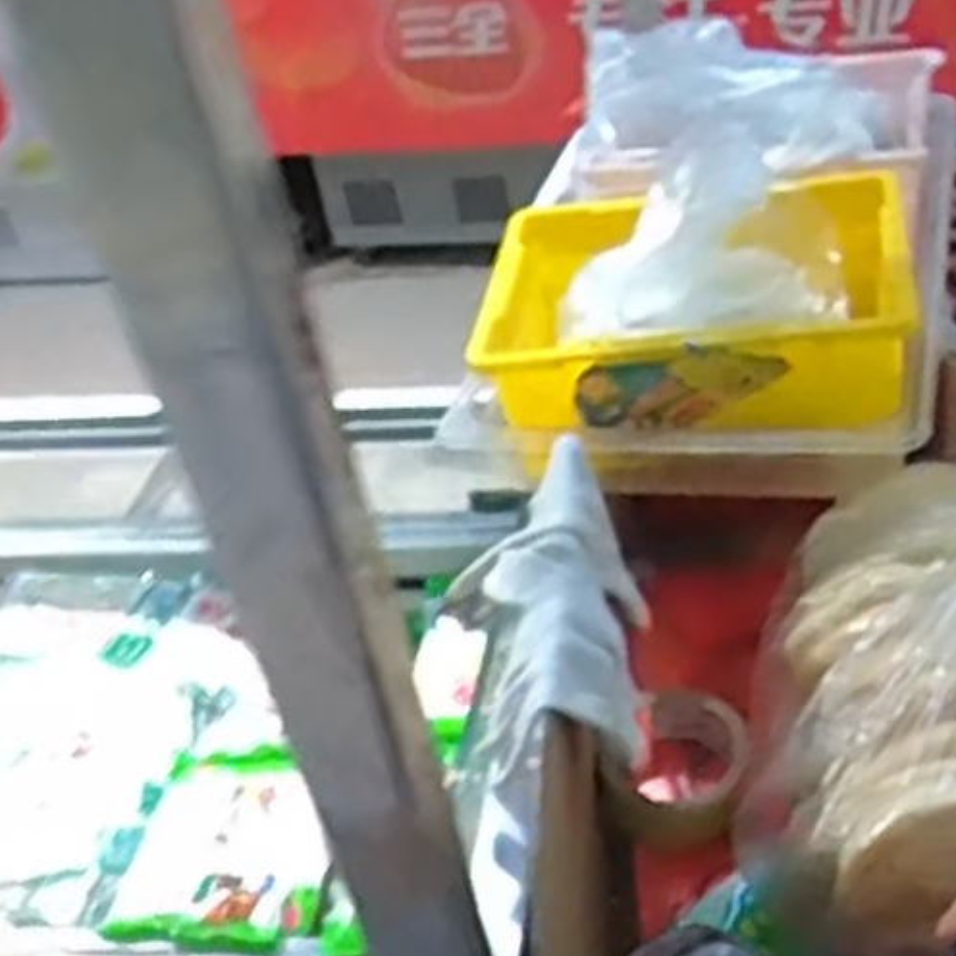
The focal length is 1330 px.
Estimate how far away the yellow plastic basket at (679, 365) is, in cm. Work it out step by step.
Edges: (475, 318), (919, 308)
Real size: about 31.6 cm
Size in pixels = sqrt((919 - 475)^2 + (318 - 308)^2) = 444 px
Depth = focal length * real size / size in pixels = 1330 * 31.6 / 444 = 94.7 cm
